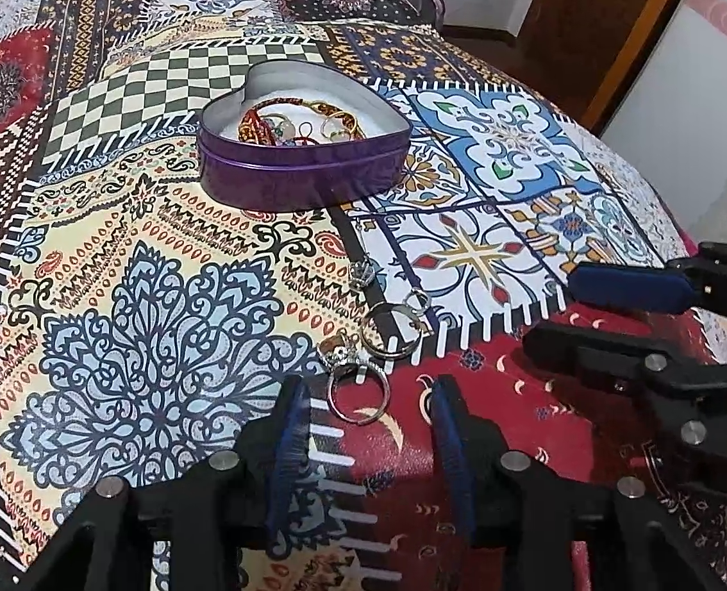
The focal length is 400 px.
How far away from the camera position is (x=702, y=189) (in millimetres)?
763

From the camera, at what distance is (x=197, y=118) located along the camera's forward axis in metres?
0.20

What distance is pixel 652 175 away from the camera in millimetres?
916

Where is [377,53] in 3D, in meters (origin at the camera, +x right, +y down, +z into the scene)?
(0.011, -0.205, 0.290)

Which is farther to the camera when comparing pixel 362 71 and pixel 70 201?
pixel 362 71

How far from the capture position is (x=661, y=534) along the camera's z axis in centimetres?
4.8

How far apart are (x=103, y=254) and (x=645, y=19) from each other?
1.28 metres

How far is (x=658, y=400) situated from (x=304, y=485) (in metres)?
0.10

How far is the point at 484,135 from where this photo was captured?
0.25m

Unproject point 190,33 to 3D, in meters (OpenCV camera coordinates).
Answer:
(-0.215, -0.320, 0.370)

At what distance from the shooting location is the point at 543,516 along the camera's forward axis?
59mm

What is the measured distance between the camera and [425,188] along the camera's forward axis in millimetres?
201

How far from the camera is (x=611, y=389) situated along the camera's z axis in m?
0.10

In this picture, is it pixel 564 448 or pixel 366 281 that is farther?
pixel 366 281

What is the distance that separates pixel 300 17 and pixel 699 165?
1064 mm

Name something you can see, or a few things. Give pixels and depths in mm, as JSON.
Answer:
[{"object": "purple heart-shaped tin", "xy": [299, 166], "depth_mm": 156}]

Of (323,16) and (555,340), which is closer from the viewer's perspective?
(555,340)

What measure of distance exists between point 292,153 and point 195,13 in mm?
431
